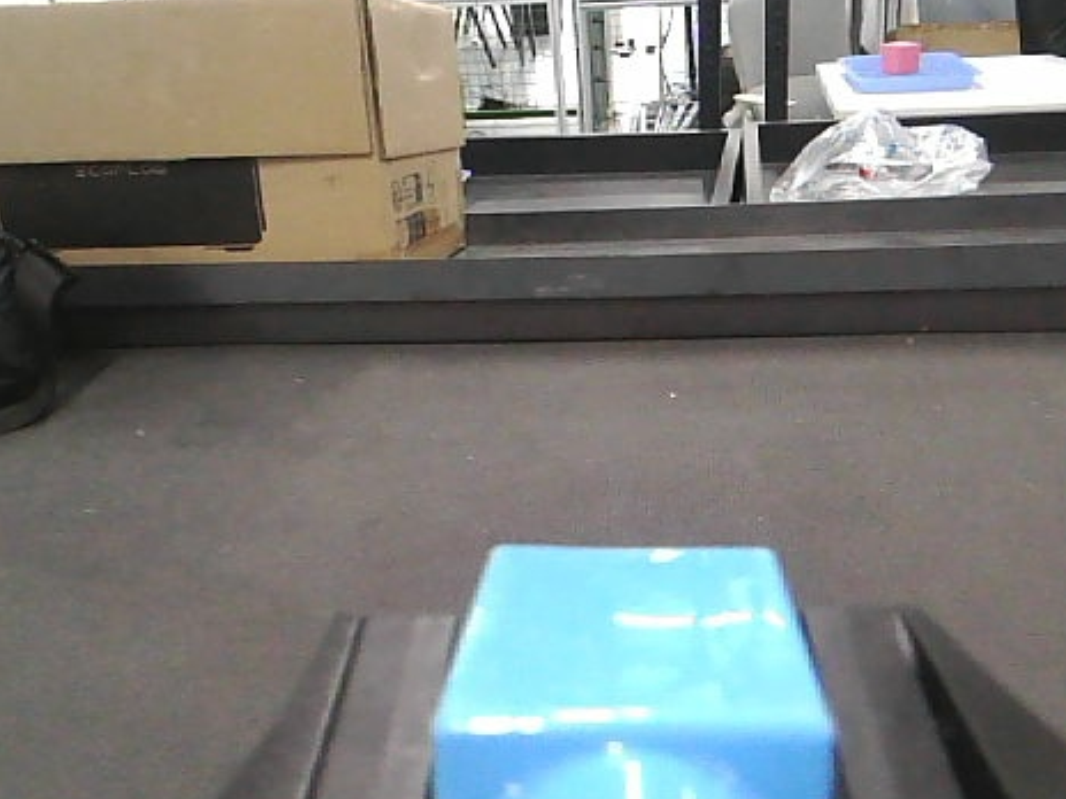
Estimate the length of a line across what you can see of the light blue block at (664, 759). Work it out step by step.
Actual size: about 2.9 cm
Endpoints: (435, 759), (832, 759)
Size in the image = 832 - 435 = 397 px
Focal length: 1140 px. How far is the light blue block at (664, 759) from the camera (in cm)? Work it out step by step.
Depth = focal length * actual size / size in the image = 1140 * 2.9 / 397 = 8.3 cm
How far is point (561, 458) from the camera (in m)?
0.766
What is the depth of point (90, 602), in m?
0.641
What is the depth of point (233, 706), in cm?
55.3
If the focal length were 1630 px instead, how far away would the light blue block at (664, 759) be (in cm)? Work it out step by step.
Depth = focal length * actual size / size in the image = 1630 * 2.9 / 397 = 11.9 cm
